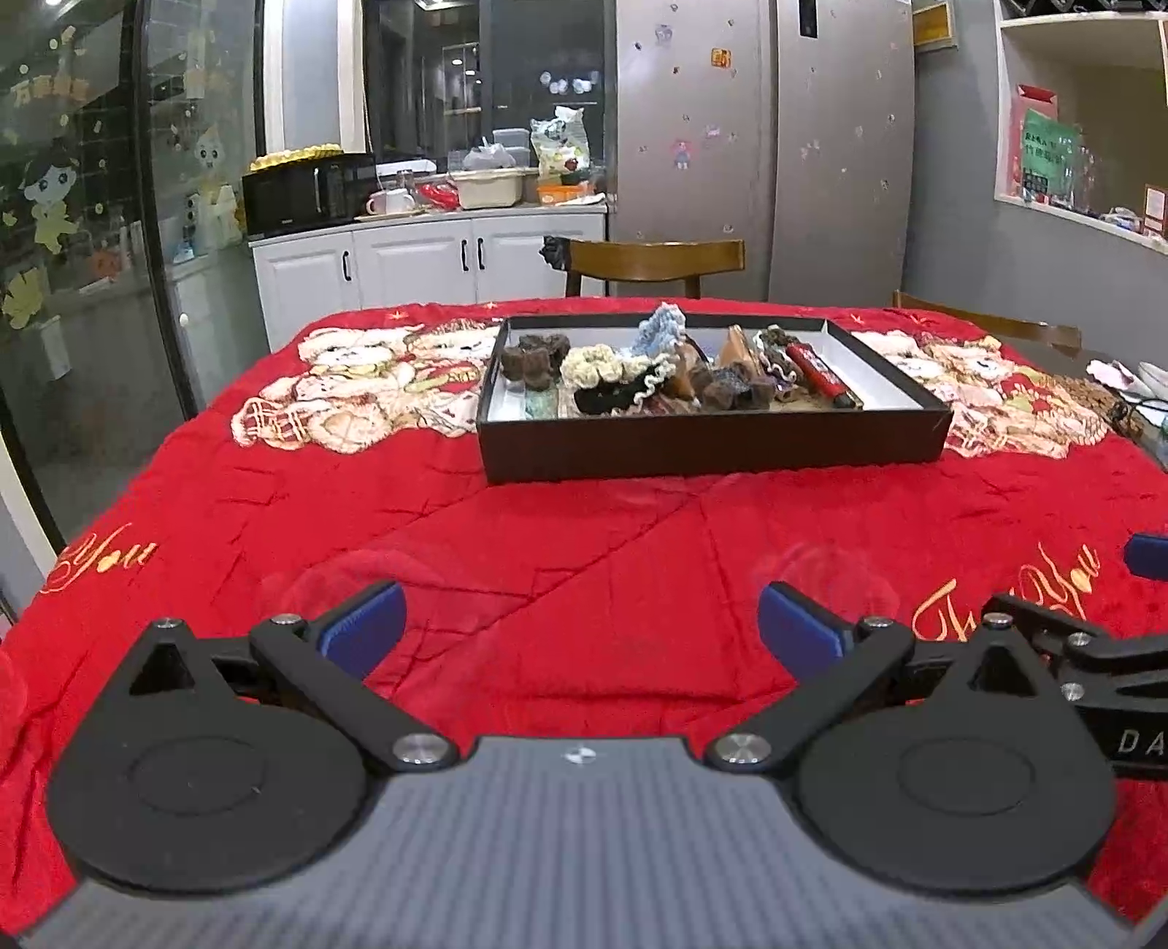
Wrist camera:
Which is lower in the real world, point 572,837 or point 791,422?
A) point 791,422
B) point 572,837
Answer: A
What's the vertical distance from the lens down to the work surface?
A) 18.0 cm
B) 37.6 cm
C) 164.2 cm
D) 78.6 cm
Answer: A
